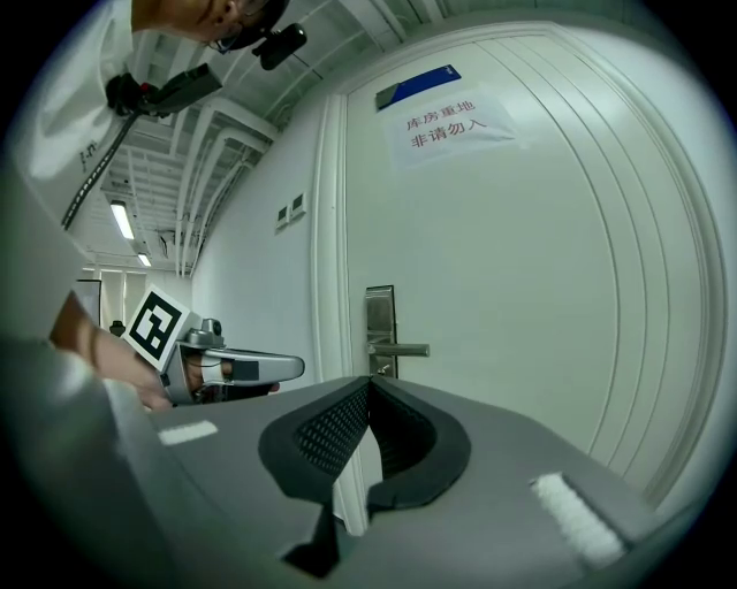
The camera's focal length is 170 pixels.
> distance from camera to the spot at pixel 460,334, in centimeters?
approx. 29.4 centimeters
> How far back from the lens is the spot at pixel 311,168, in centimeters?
approx. 56.1 centimeters
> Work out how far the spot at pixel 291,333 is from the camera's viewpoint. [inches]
approx. 22.4 inches
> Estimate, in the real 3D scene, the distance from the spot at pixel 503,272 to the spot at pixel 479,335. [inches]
approx. 4.7 inches
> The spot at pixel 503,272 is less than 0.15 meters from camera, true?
no
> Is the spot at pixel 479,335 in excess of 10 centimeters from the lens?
yes
